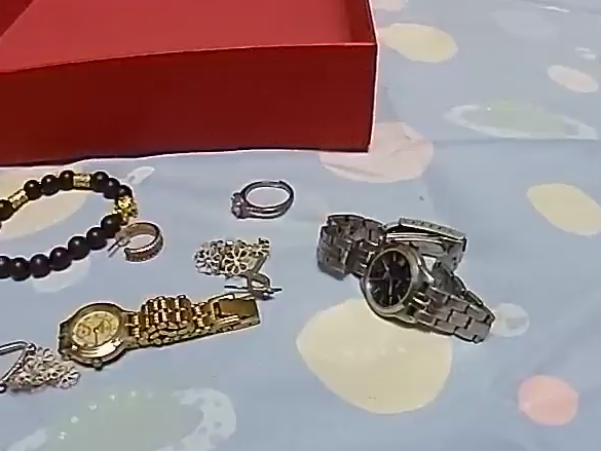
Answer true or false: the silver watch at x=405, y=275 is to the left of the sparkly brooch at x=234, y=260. False.
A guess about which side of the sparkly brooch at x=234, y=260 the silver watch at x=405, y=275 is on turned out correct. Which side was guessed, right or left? Right.
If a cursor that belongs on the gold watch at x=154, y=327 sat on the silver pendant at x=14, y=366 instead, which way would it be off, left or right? Left.
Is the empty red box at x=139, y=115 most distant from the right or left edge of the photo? Right.
